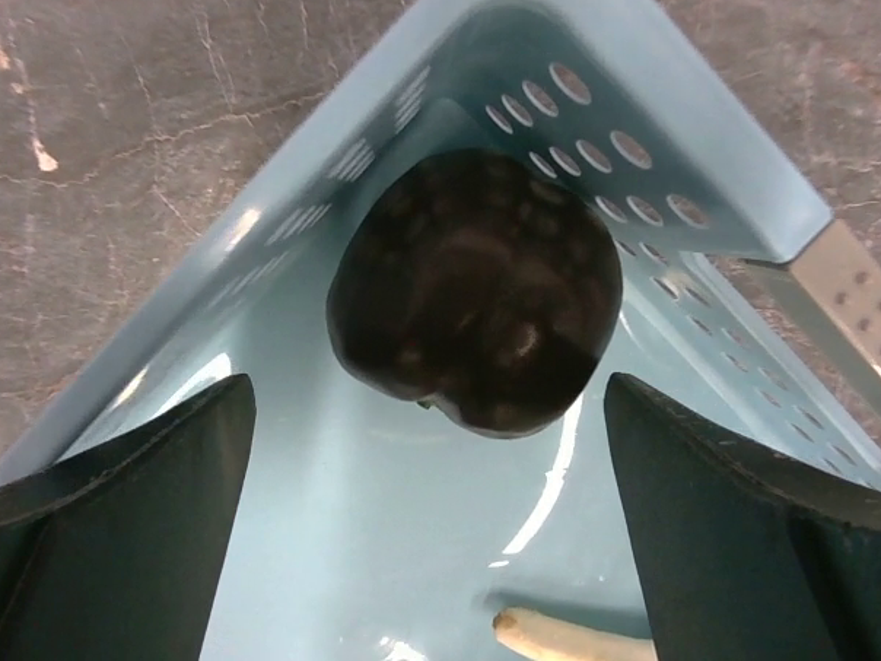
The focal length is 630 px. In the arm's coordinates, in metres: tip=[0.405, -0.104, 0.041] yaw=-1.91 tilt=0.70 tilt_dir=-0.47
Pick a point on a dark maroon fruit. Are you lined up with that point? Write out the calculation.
Dark maroon fruit: at (476, 282)
Where the gripper would land if lowered straight down: (429, 391)
Offset right in the picture: about 0.007 m
Offset up in the picture: about 0.028 m
Picture right, in the arm's axes = (cos(yaw), sin(yaw)) = (cos(-1.91), sin(-1.91)) = (-0.333, -0.943)
Picture up, in the arm's axes = (-sin(yaw), cos(yaw)) = (0.943, -0.333)
Move = offset right * picture right + offset up * picture up = 0.007 * (-0.333, -0.943) + 0.028 * (0.943, -0.333) = (0.024, -0.016) m
New position = tip + move = (0.405, -0.104) + (0.024, -0.016) = (0.429, -0.120) m
Length of the move = sqrt(0.024^2 + (-0.016)^2) = 0.029 m
Lined up (within 0.02 m)? 0.029 >= 0.02, so no
